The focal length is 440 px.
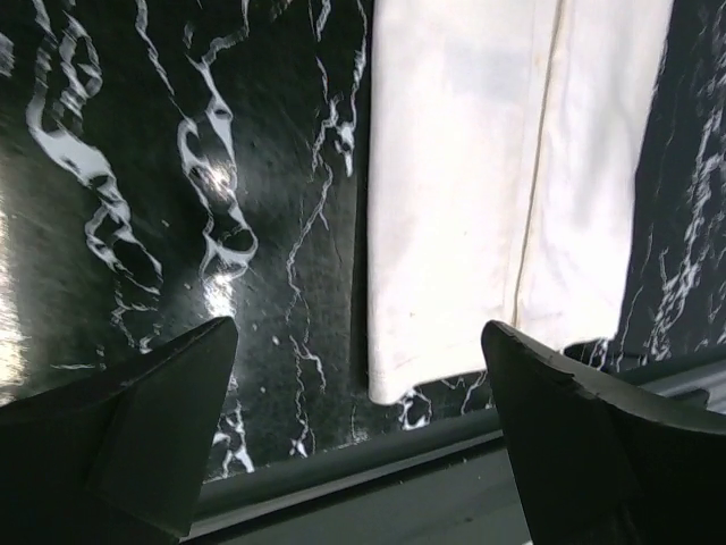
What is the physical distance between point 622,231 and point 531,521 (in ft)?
1.118

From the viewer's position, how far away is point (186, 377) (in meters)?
0.108

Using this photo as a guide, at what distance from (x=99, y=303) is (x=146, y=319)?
0.022 metres

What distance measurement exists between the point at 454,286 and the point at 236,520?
200 mm

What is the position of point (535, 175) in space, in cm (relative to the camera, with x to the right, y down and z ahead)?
(12.0, -7.1, 31.0)

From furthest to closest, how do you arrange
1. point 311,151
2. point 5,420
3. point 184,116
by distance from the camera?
1. point 311,151
2. point 184,116
3. point 5,420

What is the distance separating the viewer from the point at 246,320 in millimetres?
237

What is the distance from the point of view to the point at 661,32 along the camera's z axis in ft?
1.125

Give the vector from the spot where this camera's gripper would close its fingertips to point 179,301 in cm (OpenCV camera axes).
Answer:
(-8.9, -0.7, 6.8)

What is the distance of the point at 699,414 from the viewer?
0.075m

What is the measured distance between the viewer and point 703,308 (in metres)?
0.499

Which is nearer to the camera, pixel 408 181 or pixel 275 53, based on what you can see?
pixel 275 53

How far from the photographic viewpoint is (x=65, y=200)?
0.606 ft

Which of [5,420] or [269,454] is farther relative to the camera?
[269,454]

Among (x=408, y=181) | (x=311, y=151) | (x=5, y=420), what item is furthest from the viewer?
(x=408, y=181)

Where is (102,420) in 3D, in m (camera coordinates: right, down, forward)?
(-0.044, 0.024, 0.074)

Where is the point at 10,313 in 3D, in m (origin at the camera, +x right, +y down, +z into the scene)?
(-0.150, 0.016, 0.185)

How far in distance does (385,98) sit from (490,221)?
0.368 ft

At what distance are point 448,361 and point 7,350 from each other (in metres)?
0.247

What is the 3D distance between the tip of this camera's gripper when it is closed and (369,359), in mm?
128

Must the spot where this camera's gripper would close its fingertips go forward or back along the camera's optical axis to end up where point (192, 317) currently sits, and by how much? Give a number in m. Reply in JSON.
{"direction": "forward", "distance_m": 0.073}

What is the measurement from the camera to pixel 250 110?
0.212 metres

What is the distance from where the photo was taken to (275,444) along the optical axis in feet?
0.868

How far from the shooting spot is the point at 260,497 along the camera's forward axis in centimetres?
27.2

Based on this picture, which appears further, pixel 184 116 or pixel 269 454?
pixel 269 454

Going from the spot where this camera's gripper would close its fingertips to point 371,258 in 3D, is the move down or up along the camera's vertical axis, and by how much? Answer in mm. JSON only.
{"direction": "up", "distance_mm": 30}

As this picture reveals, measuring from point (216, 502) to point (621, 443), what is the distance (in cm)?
25.1
